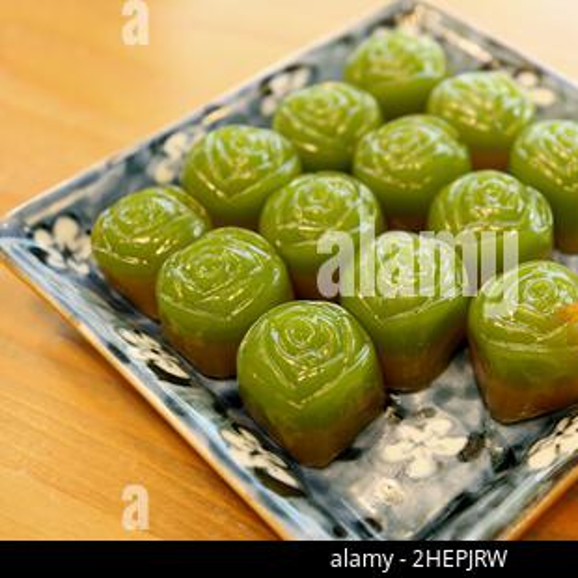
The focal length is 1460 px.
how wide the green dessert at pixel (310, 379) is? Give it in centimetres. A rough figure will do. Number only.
4
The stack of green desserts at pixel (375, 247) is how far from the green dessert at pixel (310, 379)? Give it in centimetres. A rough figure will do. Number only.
5
